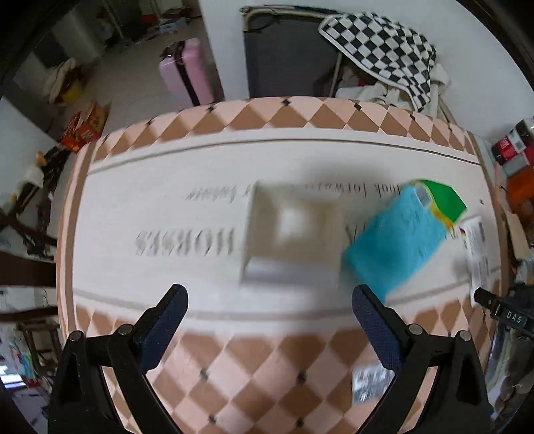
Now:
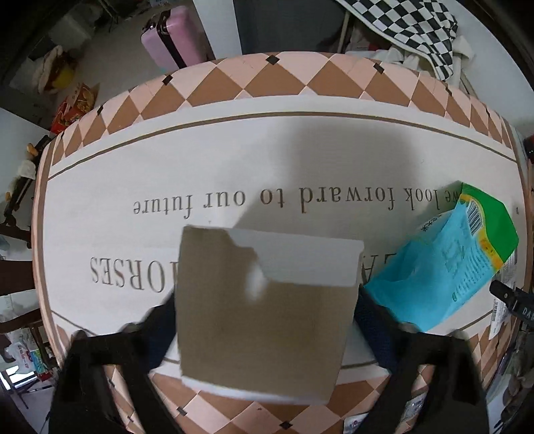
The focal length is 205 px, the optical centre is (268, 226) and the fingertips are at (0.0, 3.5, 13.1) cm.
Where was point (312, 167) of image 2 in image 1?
[312, 172]
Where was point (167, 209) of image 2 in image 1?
[215, 197]
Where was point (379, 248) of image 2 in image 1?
[358, 220]
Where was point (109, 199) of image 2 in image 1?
[161, 190]
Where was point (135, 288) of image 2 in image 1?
[181, 256]
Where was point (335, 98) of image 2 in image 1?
[327, 130]
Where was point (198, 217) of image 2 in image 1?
[238, 202]
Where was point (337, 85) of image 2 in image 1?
[328, 120]
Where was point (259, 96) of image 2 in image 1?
[278, 128]
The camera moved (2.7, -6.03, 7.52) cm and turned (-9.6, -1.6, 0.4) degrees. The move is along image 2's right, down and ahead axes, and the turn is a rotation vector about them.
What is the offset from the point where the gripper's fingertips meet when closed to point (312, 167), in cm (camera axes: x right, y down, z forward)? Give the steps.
Match in image 1: (312, 172)
Lens distortion: small
With the camera's turn undone = (312, 172) rotated by (9.6, 1.6, -0.4) degrees = (320, 132)
Shift in y = 132 - 167 = -35 px
Pixels from centre = 132 - 226 = -94 px
Depth = (focal length * move down - pixels from centre * move ahead) / shift = (205 * (-6.03) - (-94) * 7.52) / (-35) = (-1236.15 - (-706.88)) / (-35) = -529.27 / (-35) = 15.1 cm
Right of the camera: about 3.4 cm
Down from the camera: about -4.6 cm
Offset = (right, down, depth) - fingertips = (3.4, -4.6, 15.1) - (0.0, 3.5, 13.1) = (3.4, -8.1, 2.0) cm
If I closed now, would that point be between the fingertips? no
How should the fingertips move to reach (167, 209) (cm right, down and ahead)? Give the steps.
Match in image 1: (215, 197)
Lens distortion: too large to triangulate
Depth by eye: about 15.4 cm
Right of the camera: about -8.3 cm
Down from the camera: about -1.5 cm
Offset = (right, down, depth) - fingertips = (-8.3, -1.5, 15.4) - (0.0, 3.5, 13.1) = (-8.3, -5.0, 2.3) cm
If I closed now, would that point be between the fingertips? no
